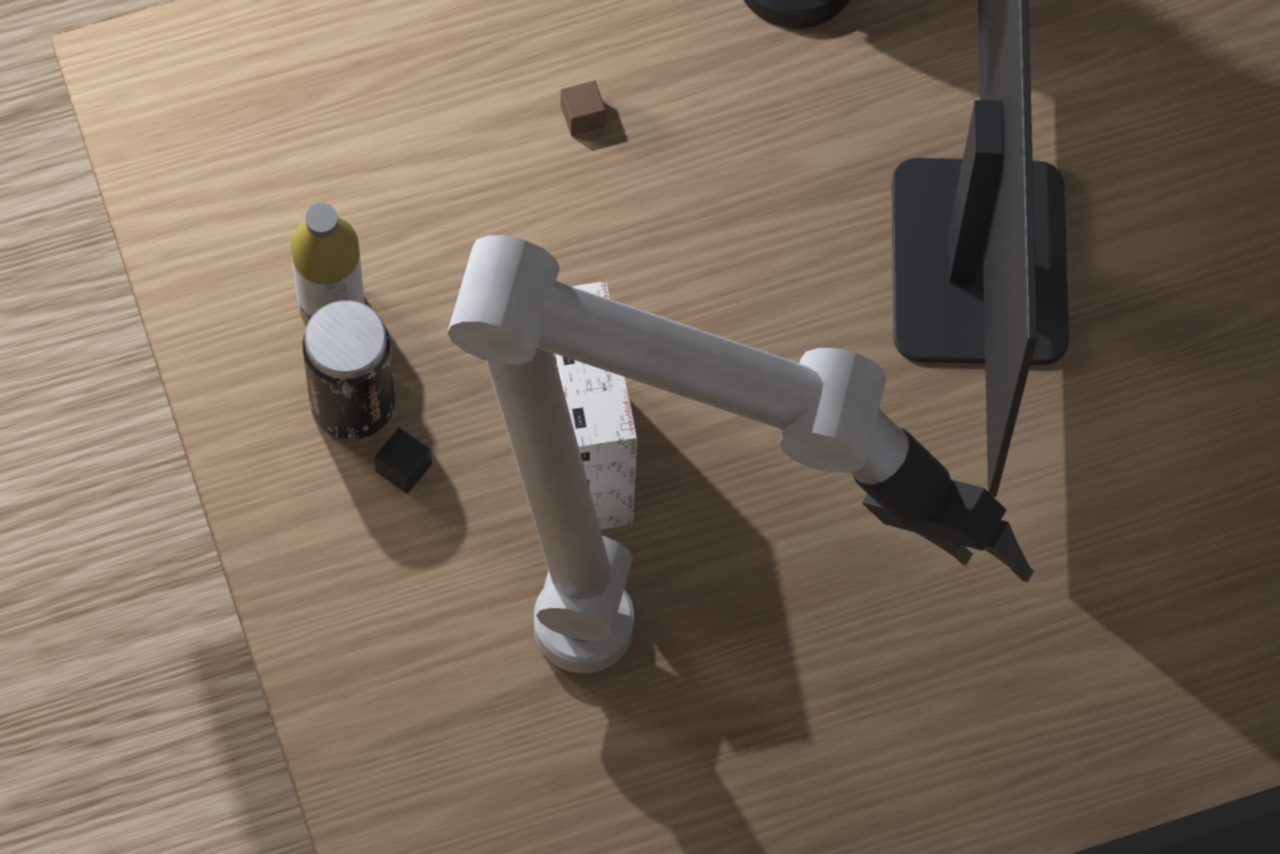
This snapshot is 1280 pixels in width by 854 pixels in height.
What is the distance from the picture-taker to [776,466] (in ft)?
12.65

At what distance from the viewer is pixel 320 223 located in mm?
3739

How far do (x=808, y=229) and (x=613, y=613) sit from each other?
19.85 inches

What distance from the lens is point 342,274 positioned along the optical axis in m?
3.79

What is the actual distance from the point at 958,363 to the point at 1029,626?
0.28m

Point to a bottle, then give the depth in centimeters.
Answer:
(325, 261), 377.1 centimeters

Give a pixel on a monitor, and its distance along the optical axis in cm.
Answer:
(985, 240), 384.5 cm

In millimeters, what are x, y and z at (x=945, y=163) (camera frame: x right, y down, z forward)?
(301, -260, 3980)

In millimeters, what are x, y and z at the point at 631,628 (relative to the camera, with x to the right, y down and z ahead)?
(-8, 187, 3751)

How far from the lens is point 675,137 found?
399.7 cm

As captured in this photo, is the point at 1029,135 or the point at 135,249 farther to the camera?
the point at 135,249

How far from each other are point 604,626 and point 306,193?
0.59 meters

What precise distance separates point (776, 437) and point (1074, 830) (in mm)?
476

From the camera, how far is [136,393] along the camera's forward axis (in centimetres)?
490.2

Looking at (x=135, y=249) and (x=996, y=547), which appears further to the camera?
(x=135, y=249)

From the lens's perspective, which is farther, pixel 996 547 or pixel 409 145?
pixel 409 145

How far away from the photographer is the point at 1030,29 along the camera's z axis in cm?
405.5

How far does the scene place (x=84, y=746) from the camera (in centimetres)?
471.7

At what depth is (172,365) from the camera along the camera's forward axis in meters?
3.89
